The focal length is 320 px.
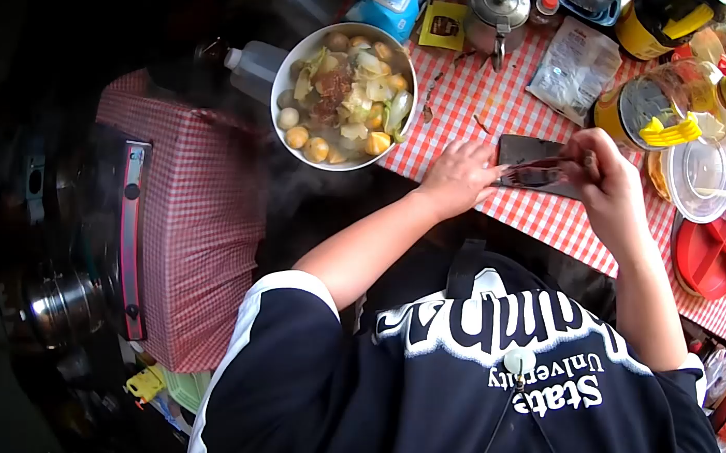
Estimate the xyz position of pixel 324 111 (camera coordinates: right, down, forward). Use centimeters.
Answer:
(-5.8, -16.3, 43.1)

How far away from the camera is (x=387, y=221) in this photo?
39.0 centimetres

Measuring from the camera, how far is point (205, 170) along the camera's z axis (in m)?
0.874

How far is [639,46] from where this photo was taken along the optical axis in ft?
0.956

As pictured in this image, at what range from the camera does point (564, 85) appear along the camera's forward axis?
0.384 m

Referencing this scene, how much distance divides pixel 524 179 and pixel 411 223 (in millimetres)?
151

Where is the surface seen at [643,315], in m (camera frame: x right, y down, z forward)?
(0.269, 0.095, 0.211)

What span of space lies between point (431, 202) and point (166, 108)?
80.2 centimetres

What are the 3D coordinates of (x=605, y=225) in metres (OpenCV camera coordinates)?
(0.207, 0.002, 0.216)

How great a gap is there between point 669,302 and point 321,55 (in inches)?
21.71

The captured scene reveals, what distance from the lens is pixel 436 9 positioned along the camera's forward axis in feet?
1.399

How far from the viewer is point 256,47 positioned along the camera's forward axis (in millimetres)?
583

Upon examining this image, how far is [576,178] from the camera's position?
0.765ft

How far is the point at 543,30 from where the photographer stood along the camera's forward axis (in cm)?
38.4

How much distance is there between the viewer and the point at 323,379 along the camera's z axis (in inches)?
8.05

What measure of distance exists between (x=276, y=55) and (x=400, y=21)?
0.315m
